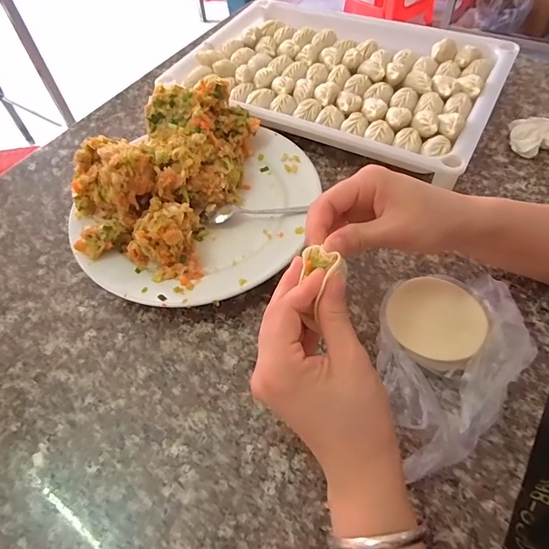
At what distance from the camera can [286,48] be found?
1.759 feet

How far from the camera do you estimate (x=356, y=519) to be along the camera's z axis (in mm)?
221

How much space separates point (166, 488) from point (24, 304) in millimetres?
220

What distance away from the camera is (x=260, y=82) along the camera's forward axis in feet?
1.611

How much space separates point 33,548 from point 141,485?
0.075 m

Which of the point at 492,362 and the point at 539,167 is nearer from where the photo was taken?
the point at 492,362

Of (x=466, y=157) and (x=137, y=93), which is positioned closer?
(x=466, y=157)

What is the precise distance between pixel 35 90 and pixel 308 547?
1.722 meters

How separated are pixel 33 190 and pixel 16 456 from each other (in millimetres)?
298

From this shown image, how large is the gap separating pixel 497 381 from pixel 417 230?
11.7 cm

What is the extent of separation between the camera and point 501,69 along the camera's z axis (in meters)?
0.480

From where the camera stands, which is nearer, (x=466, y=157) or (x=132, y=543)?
(x=132, y=543)

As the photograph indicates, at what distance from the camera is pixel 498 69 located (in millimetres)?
478

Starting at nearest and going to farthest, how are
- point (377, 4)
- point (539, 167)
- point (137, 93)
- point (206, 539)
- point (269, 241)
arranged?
point (206, 539) < point (269, 241) < point (539, 167) < point (137, 93) < point (377, 4)

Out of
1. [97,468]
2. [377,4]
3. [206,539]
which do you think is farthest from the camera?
[377,4]

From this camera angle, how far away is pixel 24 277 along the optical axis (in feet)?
1.327

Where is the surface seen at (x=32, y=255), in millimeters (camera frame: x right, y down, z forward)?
(-248, -20, 419)

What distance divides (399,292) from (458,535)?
166 millimetres

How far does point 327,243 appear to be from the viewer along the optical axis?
10.98 inches

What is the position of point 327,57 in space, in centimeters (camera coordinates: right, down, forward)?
(6.7, -27.5, 51.5)

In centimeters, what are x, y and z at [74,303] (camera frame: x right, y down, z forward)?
(-18.7, 2.6, 38.4)

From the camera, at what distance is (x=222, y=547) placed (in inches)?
10.70

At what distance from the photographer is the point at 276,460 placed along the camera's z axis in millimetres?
299
